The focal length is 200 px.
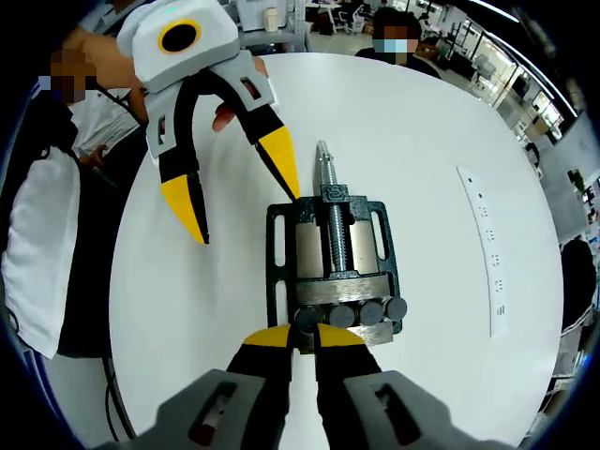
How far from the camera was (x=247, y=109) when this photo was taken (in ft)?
0.37

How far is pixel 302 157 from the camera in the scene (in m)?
0.25

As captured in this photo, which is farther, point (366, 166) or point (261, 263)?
point (366, 166)

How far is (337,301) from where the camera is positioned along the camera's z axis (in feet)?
0.49

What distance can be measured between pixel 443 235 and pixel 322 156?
0.621ft

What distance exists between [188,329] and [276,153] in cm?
20.1

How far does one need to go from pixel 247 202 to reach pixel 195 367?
20.7 centimetres

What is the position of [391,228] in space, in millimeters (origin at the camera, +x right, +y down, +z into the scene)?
(104, -4, 219)

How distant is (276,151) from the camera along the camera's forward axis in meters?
0.12

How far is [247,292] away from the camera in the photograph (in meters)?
0.19

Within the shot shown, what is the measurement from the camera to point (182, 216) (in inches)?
4.42

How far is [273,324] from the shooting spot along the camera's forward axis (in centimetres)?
17.9

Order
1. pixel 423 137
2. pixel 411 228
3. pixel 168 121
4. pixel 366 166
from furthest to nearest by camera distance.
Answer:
pixel 423 137, pixel 366 166, pixel 411 228, pixel 168 121

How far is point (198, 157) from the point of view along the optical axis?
256 millimetres

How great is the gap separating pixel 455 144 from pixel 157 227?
0.53 m

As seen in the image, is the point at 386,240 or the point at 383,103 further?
the point at 383,103

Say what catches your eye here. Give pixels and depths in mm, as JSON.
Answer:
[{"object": "dark grey metal vise", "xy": [282, 247], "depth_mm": 209}, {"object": "smooth white tabletop", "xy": [431, 169], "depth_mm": 254}]

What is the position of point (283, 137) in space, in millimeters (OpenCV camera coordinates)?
(-13, -61, 118)
